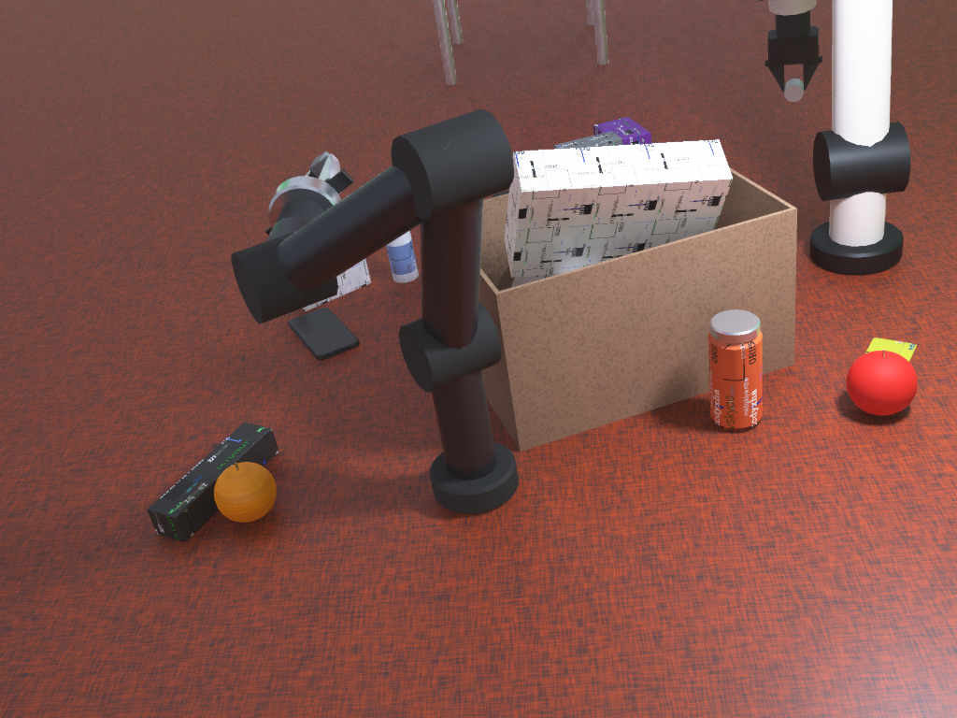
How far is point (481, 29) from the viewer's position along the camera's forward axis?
118.19 inches

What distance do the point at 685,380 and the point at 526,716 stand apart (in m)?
0.514

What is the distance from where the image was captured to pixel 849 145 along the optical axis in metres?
1.431

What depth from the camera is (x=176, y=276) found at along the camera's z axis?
6.052ft

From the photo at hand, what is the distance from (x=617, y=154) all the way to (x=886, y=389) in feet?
1.336

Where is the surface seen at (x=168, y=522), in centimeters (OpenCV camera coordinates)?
(-36.0, 18.9, 119.8)

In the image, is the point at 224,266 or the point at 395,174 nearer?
the point at 395,174

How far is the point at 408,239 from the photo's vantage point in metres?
1.664

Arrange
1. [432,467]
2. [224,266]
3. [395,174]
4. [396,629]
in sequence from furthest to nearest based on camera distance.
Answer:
[224,266] > [432,467] > [396,629] > [395,174]

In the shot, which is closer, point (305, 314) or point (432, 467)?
point (432, 467)

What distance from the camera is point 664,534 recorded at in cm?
110.2

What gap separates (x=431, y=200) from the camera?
89.3 cm

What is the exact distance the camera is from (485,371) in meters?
1.326

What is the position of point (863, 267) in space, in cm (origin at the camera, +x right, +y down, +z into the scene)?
(55.6, -13.2, 149.2)

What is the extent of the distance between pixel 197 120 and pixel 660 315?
1.783 metres

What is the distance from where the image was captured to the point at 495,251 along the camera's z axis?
1413 millimetres

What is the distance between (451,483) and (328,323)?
50.7 cm

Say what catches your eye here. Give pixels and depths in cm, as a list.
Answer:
- phone (323, 334): 156.7 cm
- jar (735, 369): 118.3 cm
